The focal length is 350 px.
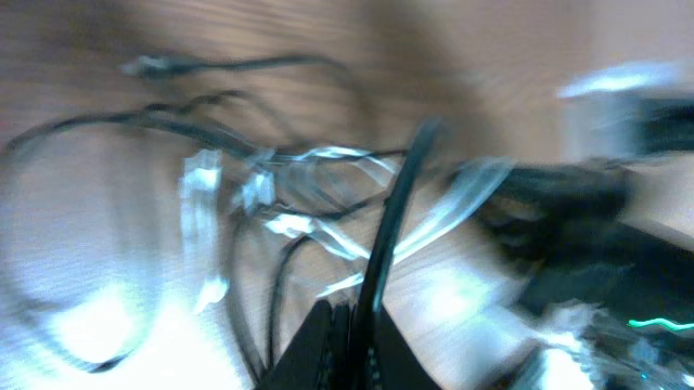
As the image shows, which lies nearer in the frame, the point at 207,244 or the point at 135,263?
the point at 135,263

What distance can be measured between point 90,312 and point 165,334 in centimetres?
4.4

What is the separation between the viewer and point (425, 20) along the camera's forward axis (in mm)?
373

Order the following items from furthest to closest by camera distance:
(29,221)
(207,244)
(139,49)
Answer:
(207,244), (139,49), (29,221)

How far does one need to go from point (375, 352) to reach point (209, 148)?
0.201 meters

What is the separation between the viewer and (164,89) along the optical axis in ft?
0.698

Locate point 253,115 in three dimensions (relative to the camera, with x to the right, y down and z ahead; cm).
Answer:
(-6.9, -5.7, 25.1)

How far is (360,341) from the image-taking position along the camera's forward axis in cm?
8.2

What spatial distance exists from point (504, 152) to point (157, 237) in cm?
44.7

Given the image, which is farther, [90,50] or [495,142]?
[495,142]

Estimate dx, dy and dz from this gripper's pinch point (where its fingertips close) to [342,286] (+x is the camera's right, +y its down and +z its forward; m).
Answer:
(-0.006, 0.046, 0.213)

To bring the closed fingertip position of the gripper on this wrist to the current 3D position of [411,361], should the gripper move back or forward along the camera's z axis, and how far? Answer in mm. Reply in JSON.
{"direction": "back", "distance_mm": 32}

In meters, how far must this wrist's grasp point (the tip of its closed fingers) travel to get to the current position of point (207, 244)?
0.166

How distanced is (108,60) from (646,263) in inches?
11.77

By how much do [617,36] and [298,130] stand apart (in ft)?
2.575

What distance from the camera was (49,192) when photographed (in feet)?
0.589

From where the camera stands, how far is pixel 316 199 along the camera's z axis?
289 mm

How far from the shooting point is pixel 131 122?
7.96 inches

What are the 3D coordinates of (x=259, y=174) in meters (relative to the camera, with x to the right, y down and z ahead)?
(-0.065, -0.015, 0.255)

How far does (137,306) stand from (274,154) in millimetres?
132

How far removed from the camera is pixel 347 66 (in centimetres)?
30.6

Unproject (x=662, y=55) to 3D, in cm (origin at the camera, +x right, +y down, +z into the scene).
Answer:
(60.3, -27.0, 67.4)

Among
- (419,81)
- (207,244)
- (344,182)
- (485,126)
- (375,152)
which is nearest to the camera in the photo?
(207,244)

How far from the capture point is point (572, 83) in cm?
66.1

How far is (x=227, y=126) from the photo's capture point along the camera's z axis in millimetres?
239

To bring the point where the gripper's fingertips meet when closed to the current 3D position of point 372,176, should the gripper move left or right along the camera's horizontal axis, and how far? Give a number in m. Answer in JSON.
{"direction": "right", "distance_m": 0.022}

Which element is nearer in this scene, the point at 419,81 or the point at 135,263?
the point at 135,263
